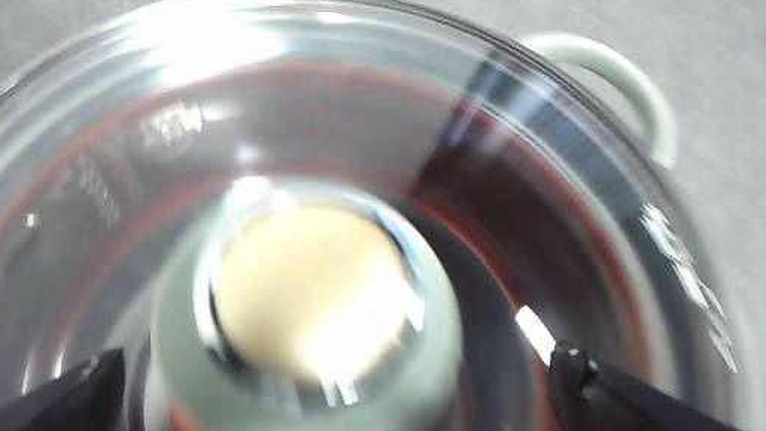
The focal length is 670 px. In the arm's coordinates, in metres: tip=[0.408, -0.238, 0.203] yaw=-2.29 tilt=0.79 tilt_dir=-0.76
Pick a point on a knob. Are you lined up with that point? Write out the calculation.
Knob: at (307, 318)
Where the gripper would land, going straight down: (339, 369)
Error right in the picture ≈ -0.006 m
Error up in the picture ≈ 0.010 m
Picture right, in the arm's axes = (cos(yaw), sin(yaw)) = (cos(-2.29), sin(-2.29)) = (-0.659, -0.752)
Picture up, in the arm's axes = (-sin(yaw), cos(yaw)) = (0.752, -0.659)
Move = error right * picture right + error up * picture up = -0.006 * (-0.659, -0.752) + 0.010 * (0.752, -0.659) = (0.011, -0.002) m
Goal = tip + move = (0.408, -0.238) + (0.011, -0.002) = (0.419, -0.240) m
Distance to move = sqrt(0.011^2 + (-0.002)^2) = 0.011 m
Lined up (within 0.02 m)? 0.011 < 0.02, so yes
